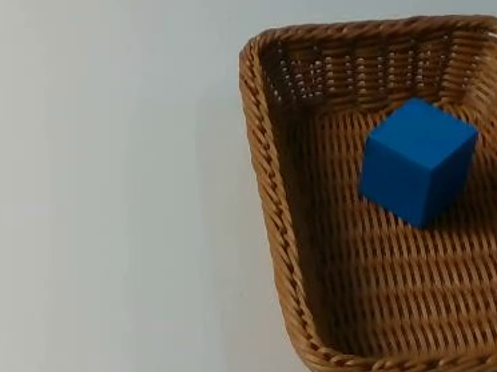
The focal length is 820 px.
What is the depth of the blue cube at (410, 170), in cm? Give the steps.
Physical size ≈ 7.0 cm
Endpoints: (390, 210), (441, 110)
Size in the image = √((441 - 390)² + (210 - 110)²) = 112 px
Depth = focal length × physical size / size in the image = 820 × 7.0 / 112 = 51.2 cm
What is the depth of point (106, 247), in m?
0.539
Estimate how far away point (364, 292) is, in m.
0.499
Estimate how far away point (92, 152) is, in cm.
60.1
